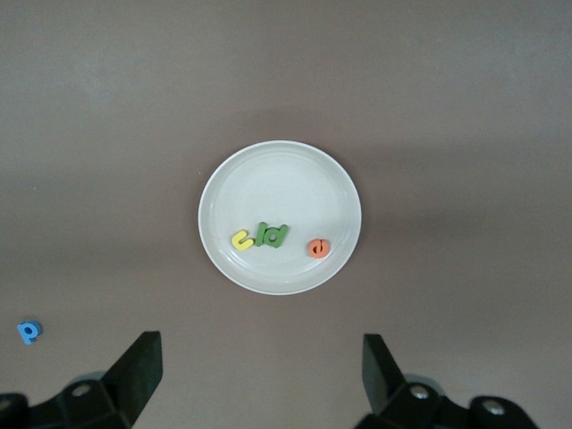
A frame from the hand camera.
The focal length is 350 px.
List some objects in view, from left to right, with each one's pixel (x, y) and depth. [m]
blue letter p: [30, 331]; 0.488 m
green letter: [259, 238]; 0.443 m
green letter: [273, 237]; 0.449 m
white plate: [298, 185]; 0.430 m
orange letter: [317, 248]; 0.450 m

